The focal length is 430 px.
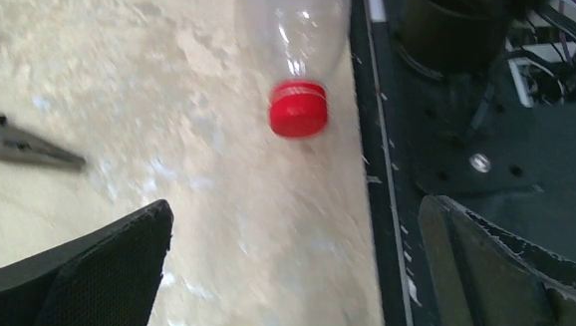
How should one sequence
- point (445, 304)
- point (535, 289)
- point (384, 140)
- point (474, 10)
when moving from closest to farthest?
point (535, 289) < point (445, 304) < point (474, 10) < point (384, 140)

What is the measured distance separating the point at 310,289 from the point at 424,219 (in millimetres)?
99

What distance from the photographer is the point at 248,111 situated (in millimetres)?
274

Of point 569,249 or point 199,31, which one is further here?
point 199,31

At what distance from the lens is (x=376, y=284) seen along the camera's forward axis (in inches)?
8.75

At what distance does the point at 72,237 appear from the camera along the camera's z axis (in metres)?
0.253

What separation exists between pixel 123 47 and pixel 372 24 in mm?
175

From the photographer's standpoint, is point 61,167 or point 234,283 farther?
point 61,167

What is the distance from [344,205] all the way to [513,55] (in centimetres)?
14.1

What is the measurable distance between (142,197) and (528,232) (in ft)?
0.702

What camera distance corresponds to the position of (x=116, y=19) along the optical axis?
12.55 inches

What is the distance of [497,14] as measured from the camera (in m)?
0.165

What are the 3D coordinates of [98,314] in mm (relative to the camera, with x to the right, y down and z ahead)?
(-41, 33, 98)

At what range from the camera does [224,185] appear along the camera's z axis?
25.5 centimetres

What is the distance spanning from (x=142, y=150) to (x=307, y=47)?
0.120 m

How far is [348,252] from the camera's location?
23.0cm

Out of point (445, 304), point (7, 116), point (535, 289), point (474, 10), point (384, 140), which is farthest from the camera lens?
point (7, 116)

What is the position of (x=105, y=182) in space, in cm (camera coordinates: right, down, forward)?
(-10.8, 1.1, 26.4)

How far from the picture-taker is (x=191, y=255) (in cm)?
24.0

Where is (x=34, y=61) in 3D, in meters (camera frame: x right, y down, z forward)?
(-0.177, -0.072, 0.310)

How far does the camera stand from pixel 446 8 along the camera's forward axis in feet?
0.661

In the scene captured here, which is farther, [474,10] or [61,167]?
[61,167]

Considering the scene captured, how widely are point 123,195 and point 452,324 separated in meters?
0.202
